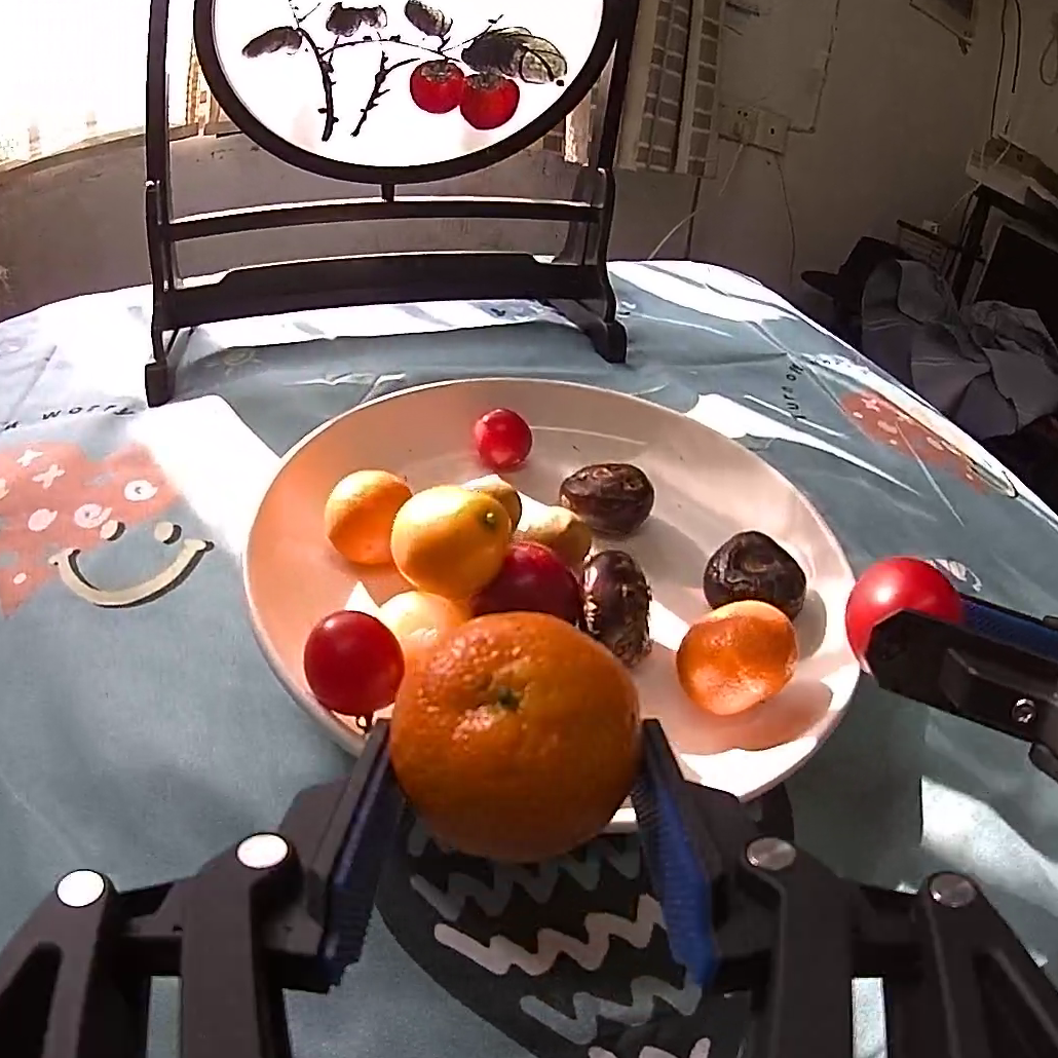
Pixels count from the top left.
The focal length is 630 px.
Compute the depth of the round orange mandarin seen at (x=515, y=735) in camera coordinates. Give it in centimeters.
9.6 centimeters
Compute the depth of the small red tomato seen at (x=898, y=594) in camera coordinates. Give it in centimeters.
12.6 centimeters
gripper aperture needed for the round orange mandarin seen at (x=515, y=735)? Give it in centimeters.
4.3 centimeters
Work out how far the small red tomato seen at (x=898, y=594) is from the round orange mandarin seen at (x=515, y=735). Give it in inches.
3.7 inches
